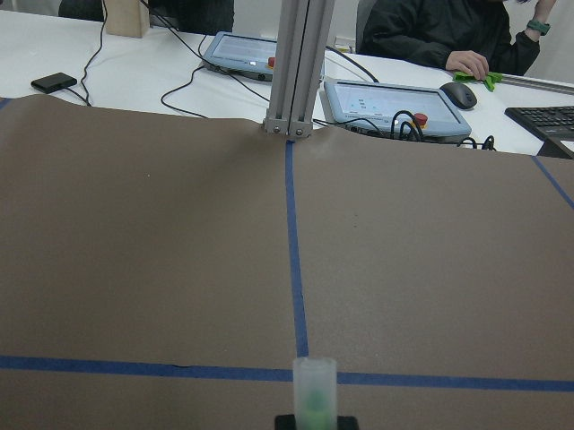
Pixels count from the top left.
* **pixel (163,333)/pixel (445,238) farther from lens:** pixel (445,238)
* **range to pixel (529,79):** 125.9 cm
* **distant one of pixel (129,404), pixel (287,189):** pixel (287,189)
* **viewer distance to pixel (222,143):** 57.2 cm
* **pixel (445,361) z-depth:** 35.7 cm
